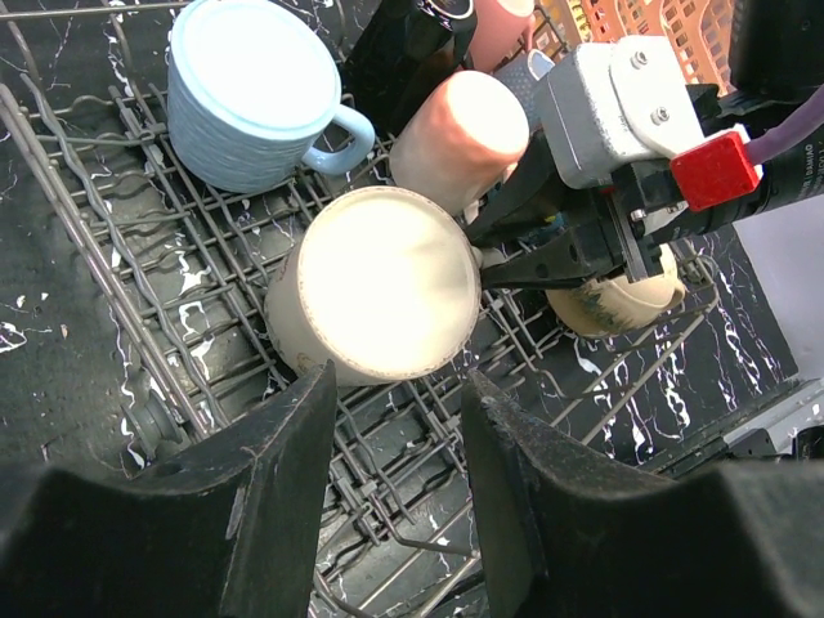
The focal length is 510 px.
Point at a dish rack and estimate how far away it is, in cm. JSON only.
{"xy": [182, 254], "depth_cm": 34.0}
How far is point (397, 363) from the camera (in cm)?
24.4
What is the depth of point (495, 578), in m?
0.09
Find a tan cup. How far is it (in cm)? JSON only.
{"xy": [608, 308], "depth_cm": 42.4}
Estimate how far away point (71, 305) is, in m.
0.30
